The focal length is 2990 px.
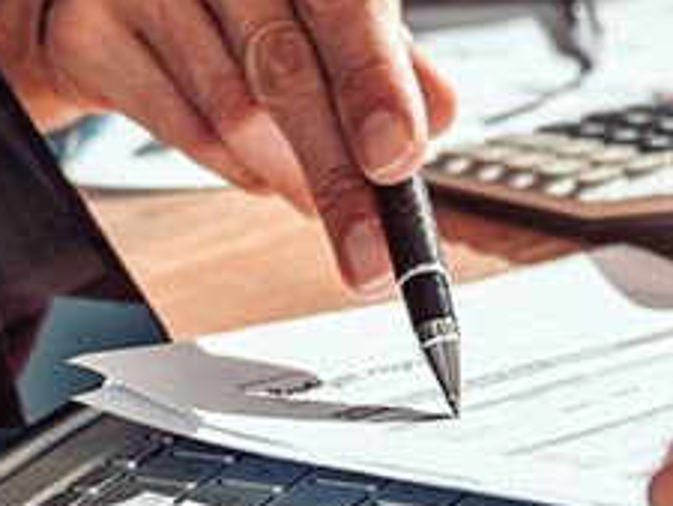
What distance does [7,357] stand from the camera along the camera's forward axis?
711 mm

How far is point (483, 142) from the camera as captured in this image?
1.04 metres

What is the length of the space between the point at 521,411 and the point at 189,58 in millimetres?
250

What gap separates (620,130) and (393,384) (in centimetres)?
30

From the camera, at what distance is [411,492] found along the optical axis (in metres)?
0.66

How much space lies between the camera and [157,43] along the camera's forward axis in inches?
37.8

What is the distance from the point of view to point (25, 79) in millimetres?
1044

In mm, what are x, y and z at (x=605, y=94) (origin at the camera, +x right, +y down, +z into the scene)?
(103, -61, 1158)

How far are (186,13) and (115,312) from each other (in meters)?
0.19

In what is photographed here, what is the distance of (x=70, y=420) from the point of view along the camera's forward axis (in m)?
0.70

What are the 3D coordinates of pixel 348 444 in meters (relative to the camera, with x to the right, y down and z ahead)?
(0.00, 0.04, 0.68)

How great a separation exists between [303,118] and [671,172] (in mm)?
164

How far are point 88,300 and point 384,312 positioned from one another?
0.34 ft

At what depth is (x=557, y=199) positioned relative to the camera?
3.14 ft

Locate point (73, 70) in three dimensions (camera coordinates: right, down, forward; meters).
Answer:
(-0.09, -0.06, 1.01)

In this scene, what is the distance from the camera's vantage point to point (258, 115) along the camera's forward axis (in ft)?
3.00

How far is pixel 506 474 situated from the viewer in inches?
25.8
